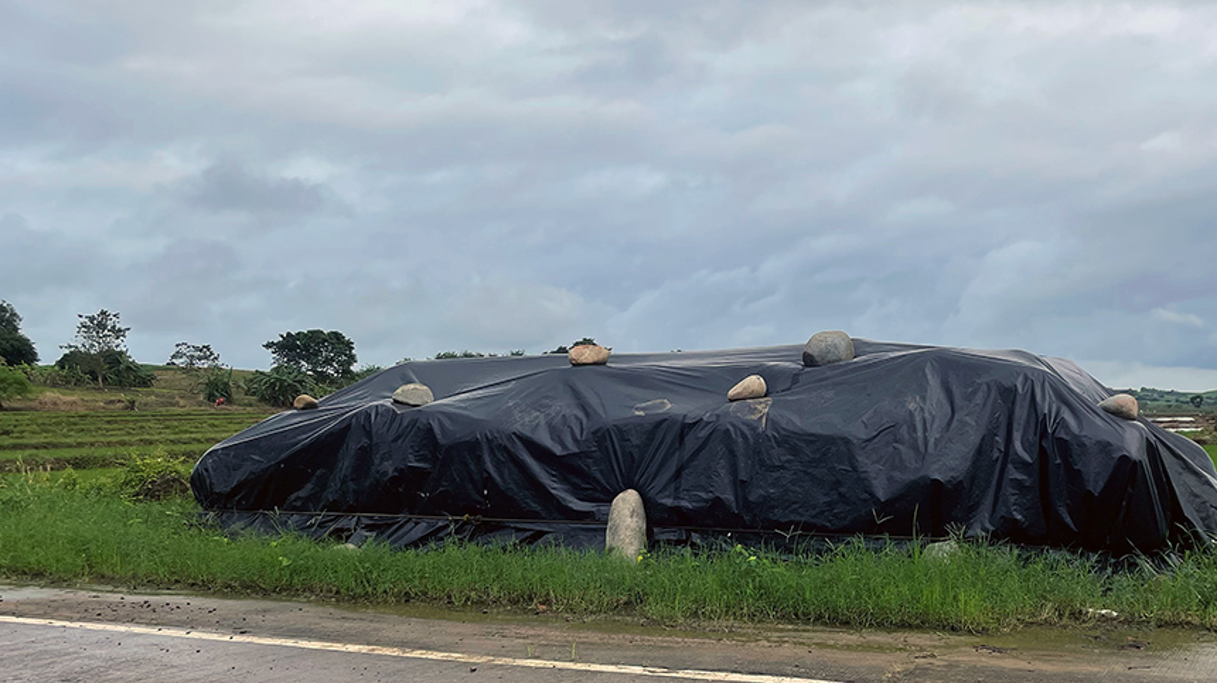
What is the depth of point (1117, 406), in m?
9.031
